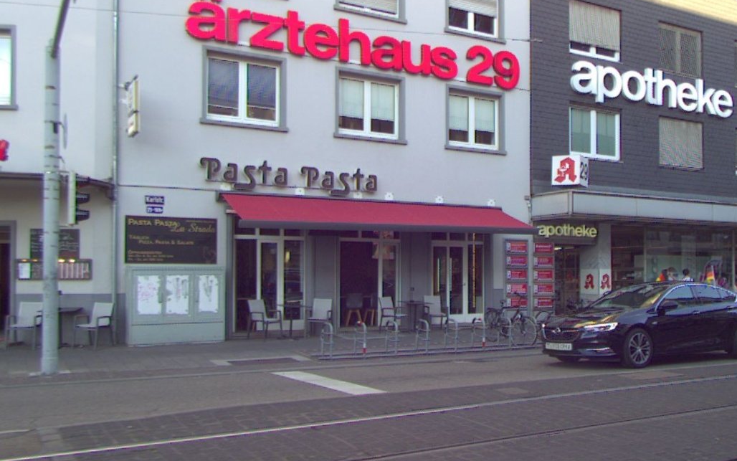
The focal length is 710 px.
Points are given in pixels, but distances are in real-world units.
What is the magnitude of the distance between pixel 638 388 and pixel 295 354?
22.2 feet

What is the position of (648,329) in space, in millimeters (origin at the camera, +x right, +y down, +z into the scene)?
(4761, 1619, 11771)

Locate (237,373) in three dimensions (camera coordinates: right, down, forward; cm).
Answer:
(-199, 211, 1082)

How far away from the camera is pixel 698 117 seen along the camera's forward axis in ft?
78.9

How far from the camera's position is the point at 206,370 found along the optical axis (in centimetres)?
1130

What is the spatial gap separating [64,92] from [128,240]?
3.21 metres

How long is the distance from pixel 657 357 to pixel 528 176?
29.6ft

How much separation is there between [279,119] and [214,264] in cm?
376

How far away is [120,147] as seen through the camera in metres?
15.3

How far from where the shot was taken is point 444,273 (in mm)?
19256

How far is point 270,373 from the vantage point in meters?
10.9

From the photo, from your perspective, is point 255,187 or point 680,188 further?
point 680,188

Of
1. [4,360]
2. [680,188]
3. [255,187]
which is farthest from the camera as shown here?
[680,188]

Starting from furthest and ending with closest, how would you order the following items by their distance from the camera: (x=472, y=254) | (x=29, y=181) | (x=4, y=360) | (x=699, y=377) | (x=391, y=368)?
1. (x=472, y=254)
2. (x=29, y=181)
3. (x=4, y=360)
4. (x=391, y=368)
5. (x=699, y=377)

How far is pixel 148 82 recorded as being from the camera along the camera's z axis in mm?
15653

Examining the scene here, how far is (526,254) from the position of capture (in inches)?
803

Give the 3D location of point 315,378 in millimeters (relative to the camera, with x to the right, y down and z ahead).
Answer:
(-755, 2053, 10174)

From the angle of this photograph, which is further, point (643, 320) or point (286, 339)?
point (286, 339)

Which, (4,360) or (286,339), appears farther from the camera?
(286,339)

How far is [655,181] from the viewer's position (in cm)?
2288

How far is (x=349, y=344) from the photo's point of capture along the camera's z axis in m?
14.5

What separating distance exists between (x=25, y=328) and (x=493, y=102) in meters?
13.2

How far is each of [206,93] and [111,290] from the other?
190 inches
